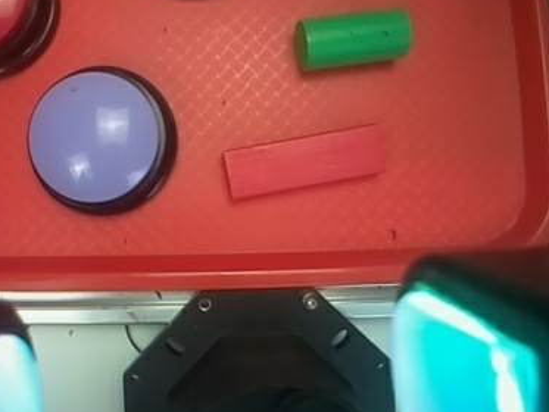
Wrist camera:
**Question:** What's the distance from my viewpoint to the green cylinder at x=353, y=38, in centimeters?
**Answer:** 26.5 centimeters

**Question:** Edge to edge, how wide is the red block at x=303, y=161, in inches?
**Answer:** 1.2 inches

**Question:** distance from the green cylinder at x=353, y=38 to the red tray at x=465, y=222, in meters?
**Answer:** 0.131 meters

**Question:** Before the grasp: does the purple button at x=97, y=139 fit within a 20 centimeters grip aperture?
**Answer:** Yes

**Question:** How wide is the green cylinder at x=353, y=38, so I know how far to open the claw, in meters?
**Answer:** 0.029 meters

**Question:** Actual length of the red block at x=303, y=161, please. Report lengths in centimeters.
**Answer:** 9.3 centimeters

